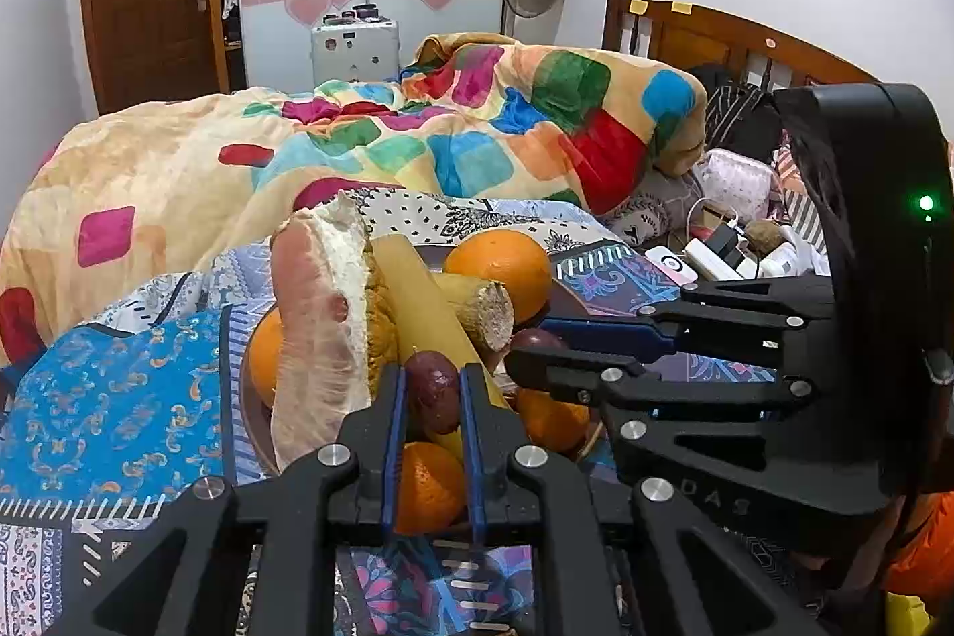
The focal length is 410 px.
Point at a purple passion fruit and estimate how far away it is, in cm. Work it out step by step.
Location: (432, 389)
Opposite edges: (429, 351), (440, 435)
Apparent size = sqrt((440 - 429)^2 + (435 - 351)^2) = 85 px
Actual size ≈ 2.6 cm
Depth = focal length * actual size / apparent size = 410 * 2.6 / 85 = 12.5 cm
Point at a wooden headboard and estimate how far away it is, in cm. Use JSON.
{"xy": [735, 40], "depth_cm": 89.1}
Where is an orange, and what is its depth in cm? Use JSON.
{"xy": [427, 484], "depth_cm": 12.4}
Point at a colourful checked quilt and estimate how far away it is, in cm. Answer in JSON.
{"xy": [434, 135], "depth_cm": 58.8}
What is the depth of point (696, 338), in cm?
13.6
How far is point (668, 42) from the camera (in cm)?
114.4
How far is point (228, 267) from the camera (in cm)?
37.2
